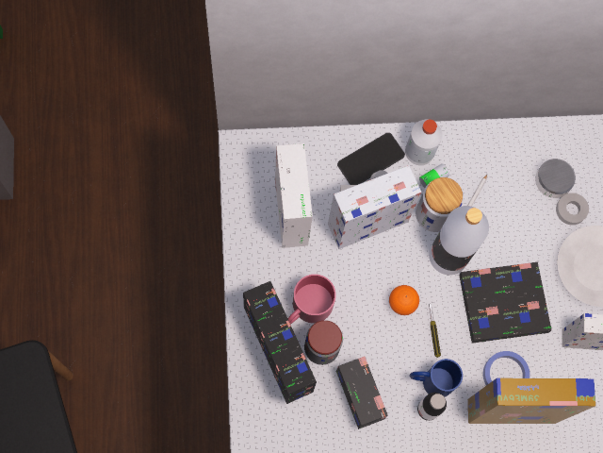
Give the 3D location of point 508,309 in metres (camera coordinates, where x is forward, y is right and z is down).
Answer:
(2.398, 0.448, 0.179)

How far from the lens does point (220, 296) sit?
10.935ft

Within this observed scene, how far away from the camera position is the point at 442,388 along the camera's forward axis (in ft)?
7.773

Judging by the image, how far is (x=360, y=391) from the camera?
2.293 m

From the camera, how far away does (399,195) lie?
7.424 feet

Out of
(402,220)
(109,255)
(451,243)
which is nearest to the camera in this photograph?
(451,243)

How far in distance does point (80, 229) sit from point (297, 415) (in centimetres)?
128.7

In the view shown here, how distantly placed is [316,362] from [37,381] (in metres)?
0.823

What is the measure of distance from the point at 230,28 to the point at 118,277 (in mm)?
1151

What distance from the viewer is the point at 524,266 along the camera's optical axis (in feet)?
7.958

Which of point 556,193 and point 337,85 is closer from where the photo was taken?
point 556,193

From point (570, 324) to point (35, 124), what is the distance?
187.2 centimetres

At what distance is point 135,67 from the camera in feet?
11.591

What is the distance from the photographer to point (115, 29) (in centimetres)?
356.7

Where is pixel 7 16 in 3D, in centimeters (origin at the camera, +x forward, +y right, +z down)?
(356.7, -95.0, -67.6)

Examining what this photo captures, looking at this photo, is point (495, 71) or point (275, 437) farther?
point (495, 71)

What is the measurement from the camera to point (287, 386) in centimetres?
221.0
